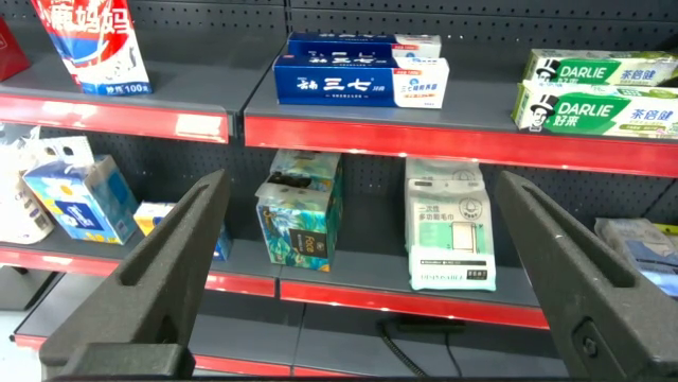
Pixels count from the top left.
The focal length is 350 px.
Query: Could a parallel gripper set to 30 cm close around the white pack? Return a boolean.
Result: True
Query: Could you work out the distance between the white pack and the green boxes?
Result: Approximately 37.3 cm.
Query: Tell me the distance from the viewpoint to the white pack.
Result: Approximately 73.3 cm.
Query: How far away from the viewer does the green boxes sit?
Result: Approximately 41.7 cm.
